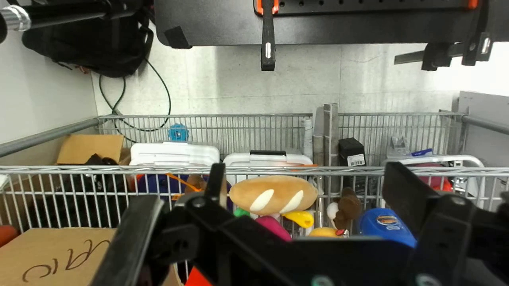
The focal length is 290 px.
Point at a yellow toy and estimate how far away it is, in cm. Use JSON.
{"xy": [300, 218], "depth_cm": 49.5}
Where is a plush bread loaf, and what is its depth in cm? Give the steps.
Location: (274, 194)
Opposite edges: (231, 199), (317, 190)
Size in the image = sqrt((317 - 231)^2 + (199 - 190)^2) = 86 px
Actual size: about 13.9 cm
Distance = focal length * actual size / size in the image = 290 * 13.9 / 86 = 46.9 cm
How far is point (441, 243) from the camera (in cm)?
8.6
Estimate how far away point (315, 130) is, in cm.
106.5
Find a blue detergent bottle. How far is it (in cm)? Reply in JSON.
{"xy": [387, 226], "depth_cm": 44.2}
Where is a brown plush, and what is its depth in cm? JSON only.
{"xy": [348, 206], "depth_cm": 45.7}
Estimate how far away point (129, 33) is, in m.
1.036
